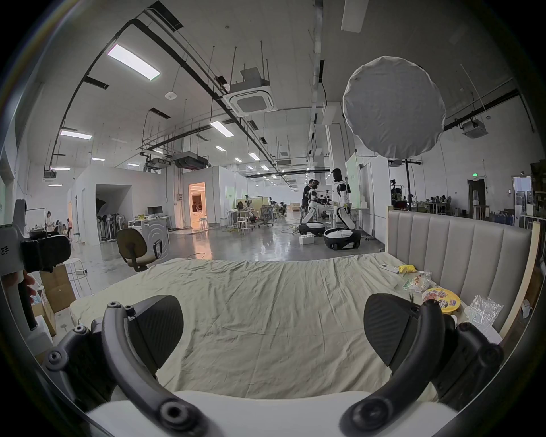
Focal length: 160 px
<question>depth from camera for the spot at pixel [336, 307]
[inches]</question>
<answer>23.2</answer>
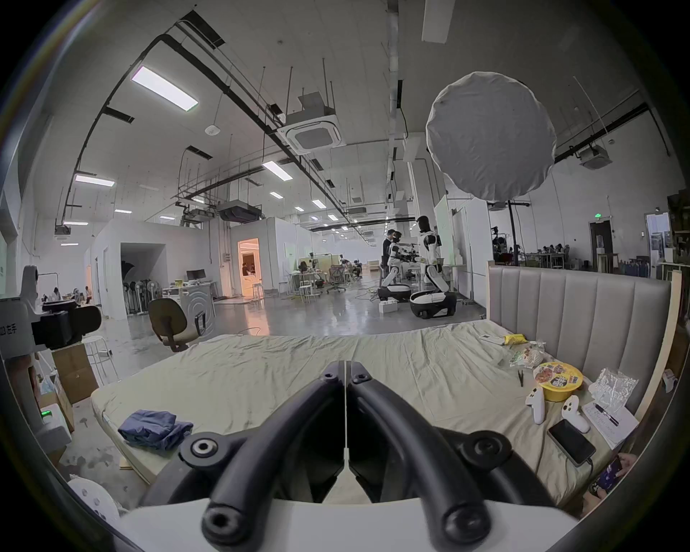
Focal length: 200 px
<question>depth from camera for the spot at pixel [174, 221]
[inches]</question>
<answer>241.1</answer>
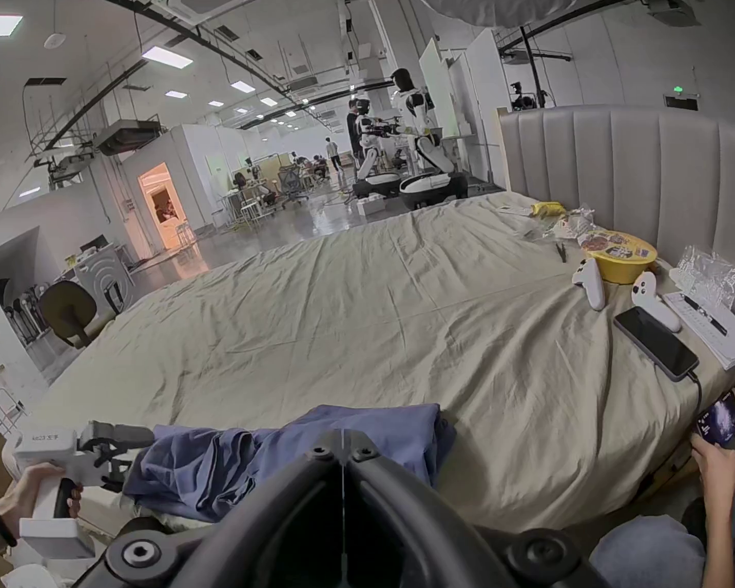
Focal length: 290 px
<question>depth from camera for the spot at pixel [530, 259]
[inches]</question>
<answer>24.6</answer>
